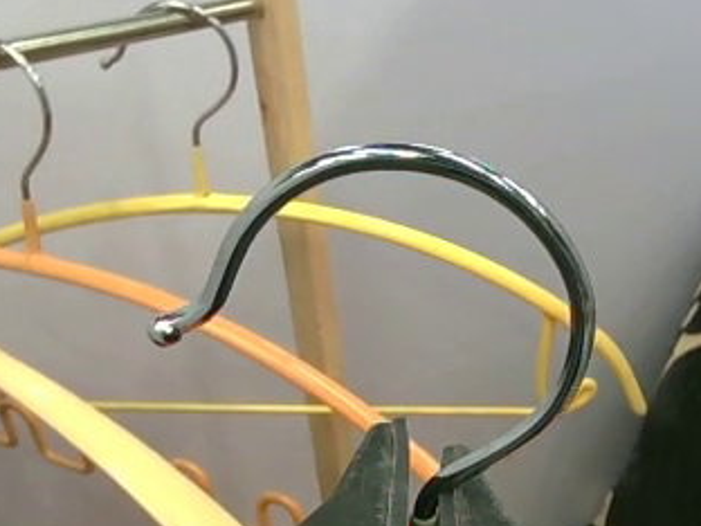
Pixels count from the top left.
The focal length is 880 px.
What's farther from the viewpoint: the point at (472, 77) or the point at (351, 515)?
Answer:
It would be the point at (472, 77).
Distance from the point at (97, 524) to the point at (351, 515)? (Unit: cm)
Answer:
Somewhere around 58.8cm.
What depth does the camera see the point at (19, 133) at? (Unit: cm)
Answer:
Approximately 53.5cm.
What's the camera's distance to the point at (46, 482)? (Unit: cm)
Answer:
61.0cm.
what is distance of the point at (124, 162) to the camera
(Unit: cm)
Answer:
The depth is 56.5cm.
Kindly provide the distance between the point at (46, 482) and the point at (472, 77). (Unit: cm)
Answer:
About 41.4cm, straight-line.
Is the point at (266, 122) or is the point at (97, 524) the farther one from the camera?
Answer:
The point at (97, 524), by depth.
